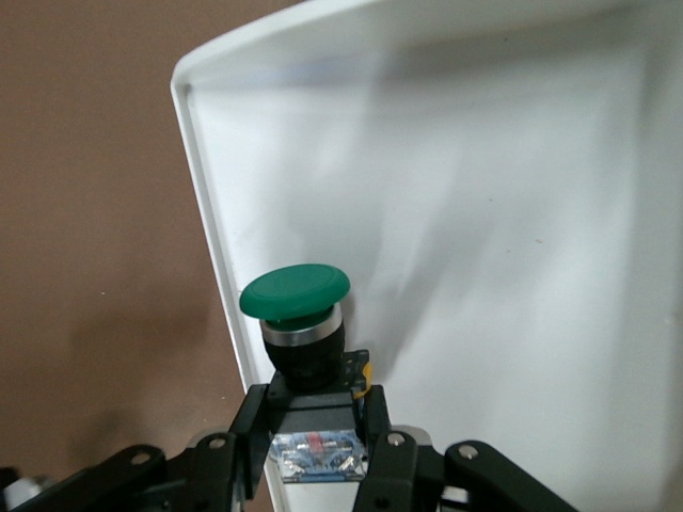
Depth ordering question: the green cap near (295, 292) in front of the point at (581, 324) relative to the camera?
Yes.
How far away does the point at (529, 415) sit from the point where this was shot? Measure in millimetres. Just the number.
232
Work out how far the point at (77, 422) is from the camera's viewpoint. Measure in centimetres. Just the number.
30.1
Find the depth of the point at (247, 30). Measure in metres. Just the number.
0.194
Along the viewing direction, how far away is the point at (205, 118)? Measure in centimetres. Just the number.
22.0
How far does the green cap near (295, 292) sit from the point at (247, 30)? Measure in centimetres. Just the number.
13.2
